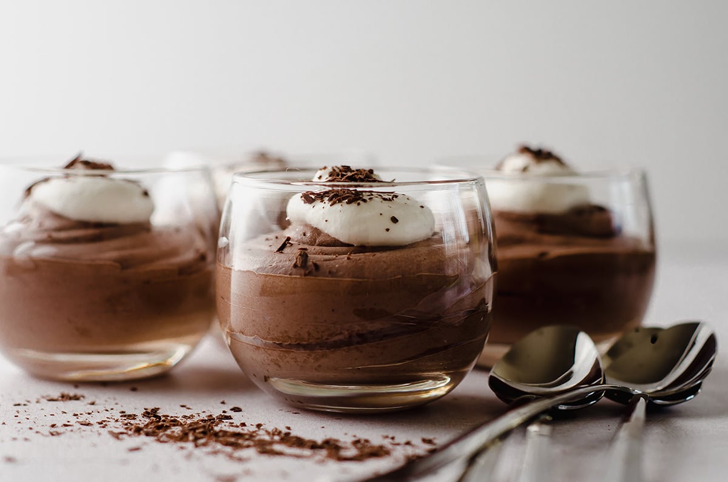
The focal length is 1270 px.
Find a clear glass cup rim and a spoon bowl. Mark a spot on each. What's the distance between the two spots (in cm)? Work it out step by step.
Clear glass cup rim: pixel (289, 184), depth ≈ 37.9 cm
Spoon bowl: pixel (549, 368), depth ≈ 41.2 cm
Gap across the image ≈ 10.1 cm
Depth gap = 41.2 − 37.9 = 3.3 cm
Total distance = √(gap across the image² + depth gap²) = √(10.1² + 3.3²) = 10.6 cm
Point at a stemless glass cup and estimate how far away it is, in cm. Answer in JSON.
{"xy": [354, 296], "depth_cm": 36.7}
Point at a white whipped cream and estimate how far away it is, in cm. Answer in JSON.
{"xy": [367, 219], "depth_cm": 36.7}
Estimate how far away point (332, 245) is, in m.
0.37
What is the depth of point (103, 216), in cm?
41.6
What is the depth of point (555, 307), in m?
0.45
